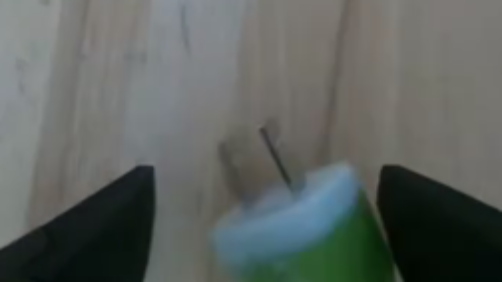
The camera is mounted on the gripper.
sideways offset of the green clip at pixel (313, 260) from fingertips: 8 mm right
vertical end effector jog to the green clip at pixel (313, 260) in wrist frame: 6 mm down
